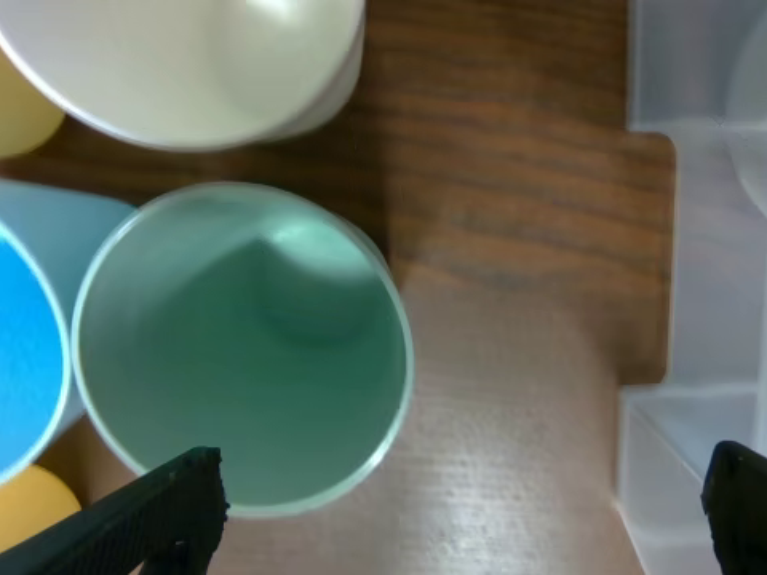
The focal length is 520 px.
- With a gradient filter shading the lower part of the frame, which of the yellow cup at x=0, y=118 or the light blue cup at x=23, y=232 receives heavier shading?
- The light blue cup.
- After turning this image a quarter turn clockwise, is the yellow cup at x=0, y=118 below or above the white cup at x=243, y=71?
- Above.
- A hand sweeping in sideways from the left side of the frame would come level with which one first, the light blue cup at x=23, y=232 or the white cup at x=243, y=71?
- The light blue cup.
- With fake shallow focus locked on the nearest part of the scene, which of the pale green cup at x=243, y=342 or the light blue cup at x=23, y=232 would look softer?
- The pale green cup.
- Suppose a light puff of air blows the yellow cup at x=0, y=118 slightly toward the camera's right. Do the yellow cup at x=0, y=118 and the pale green cup at x=243, y=342 end up closer together or further apart?
- Closer together.
- If a plan requires the pale green cup at x=243, y=342 to be right of the gripper in the camera view, is that requirement met?
- No.
